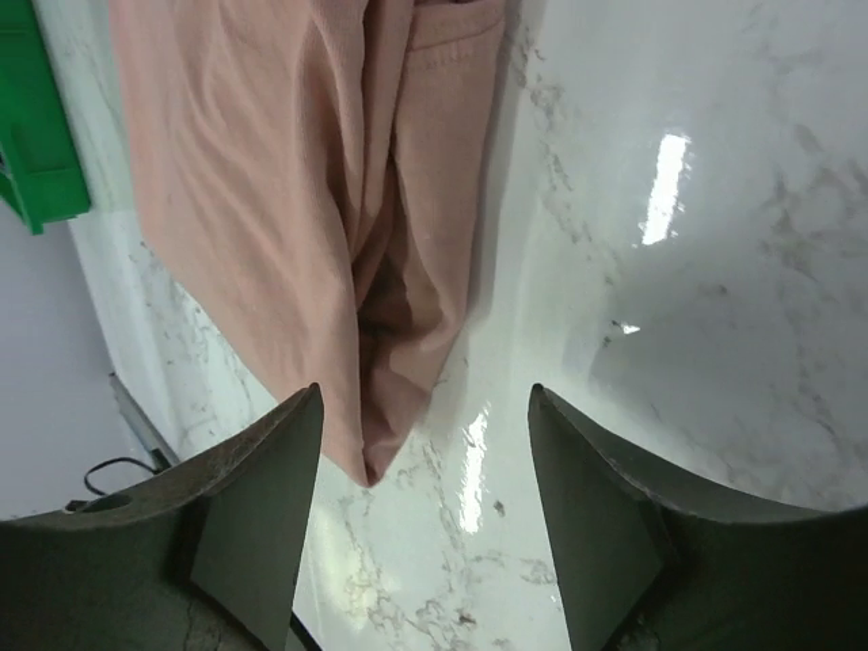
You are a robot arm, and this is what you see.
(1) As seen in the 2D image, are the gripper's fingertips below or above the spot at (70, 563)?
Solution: Above
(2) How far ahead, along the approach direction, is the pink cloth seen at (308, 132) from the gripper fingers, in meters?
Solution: 0.047 meters
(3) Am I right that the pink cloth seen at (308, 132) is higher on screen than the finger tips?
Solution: Yes
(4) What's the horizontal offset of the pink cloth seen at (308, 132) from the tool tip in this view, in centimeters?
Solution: Left 3.0 centimeters
